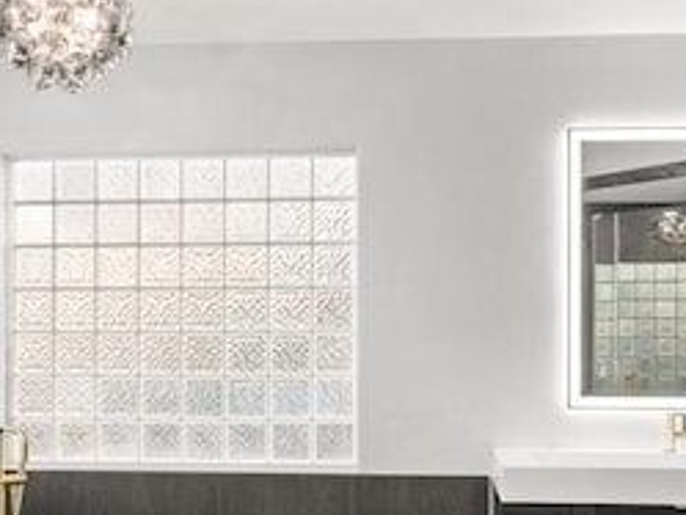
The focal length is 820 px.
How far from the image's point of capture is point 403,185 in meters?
3.76

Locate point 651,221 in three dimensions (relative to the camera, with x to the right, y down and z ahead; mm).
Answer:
(1394, -149, 3667)

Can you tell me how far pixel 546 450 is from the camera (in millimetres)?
3566

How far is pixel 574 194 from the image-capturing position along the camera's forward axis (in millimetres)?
3694

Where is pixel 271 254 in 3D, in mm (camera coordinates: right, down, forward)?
(-332, 4, 3878)

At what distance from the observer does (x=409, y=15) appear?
3.63m

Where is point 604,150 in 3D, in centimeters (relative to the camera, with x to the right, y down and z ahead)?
(119, -47, 372)

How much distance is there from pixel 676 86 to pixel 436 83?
107 centimetres

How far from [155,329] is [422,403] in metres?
1.31

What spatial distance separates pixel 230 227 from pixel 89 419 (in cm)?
113

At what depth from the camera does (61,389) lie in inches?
153

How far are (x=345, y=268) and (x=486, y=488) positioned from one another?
1.20 metres

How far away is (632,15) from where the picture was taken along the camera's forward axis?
3.56 m

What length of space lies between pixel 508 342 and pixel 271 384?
112 centimetres

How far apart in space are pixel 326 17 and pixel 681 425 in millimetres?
2359

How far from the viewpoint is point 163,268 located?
12.8 ft

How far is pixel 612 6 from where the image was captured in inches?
138

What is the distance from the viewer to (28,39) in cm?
265
